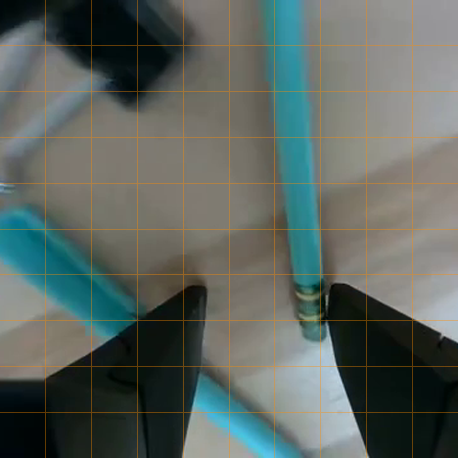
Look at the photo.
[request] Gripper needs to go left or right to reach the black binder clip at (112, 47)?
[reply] left
